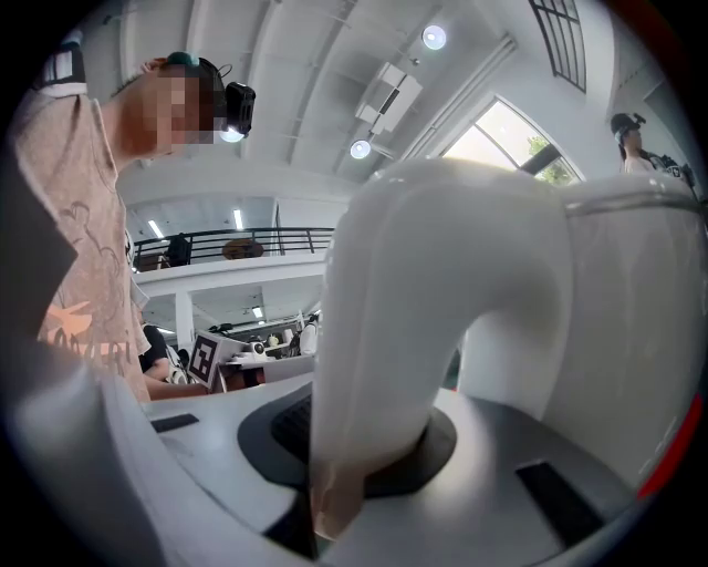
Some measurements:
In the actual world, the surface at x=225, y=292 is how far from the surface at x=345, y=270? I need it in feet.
10.6 feet

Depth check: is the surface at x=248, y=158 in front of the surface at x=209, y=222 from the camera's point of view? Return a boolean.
true

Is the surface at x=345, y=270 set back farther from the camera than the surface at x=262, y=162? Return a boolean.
false

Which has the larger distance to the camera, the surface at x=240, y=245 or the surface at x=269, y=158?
the surface at x=269, y=158

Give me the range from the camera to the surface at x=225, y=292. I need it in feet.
8.0 feet

